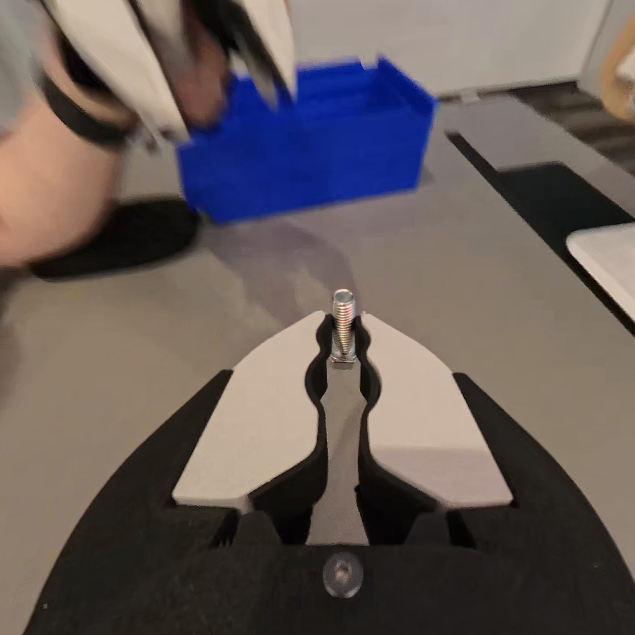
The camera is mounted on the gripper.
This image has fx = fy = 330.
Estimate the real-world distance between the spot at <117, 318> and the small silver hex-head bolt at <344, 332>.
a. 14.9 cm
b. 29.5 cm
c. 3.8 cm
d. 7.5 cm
b
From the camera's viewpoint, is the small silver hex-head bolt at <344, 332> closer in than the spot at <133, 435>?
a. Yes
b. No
a
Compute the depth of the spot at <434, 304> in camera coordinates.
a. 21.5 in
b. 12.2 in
b
